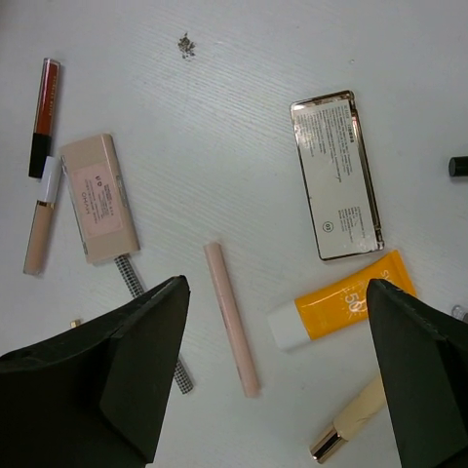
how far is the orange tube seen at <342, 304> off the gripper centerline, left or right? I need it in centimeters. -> Right: 5.1 cm.
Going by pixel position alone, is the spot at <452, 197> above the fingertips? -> Yes.
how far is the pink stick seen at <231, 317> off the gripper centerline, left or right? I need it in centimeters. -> Left: 3.6 cm.
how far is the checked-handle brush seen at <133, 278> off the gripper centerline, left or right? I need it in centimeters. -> Left: 12.1 cm.
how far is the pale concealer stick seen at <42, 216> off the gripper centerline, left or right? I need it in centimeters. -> Left: 20.2 cm.
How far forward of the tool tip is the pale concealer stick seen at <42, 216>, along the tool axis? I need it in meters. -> Approximately 0.142 m.
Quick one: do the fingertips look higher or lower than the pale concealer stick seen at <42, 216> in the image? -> Lower.
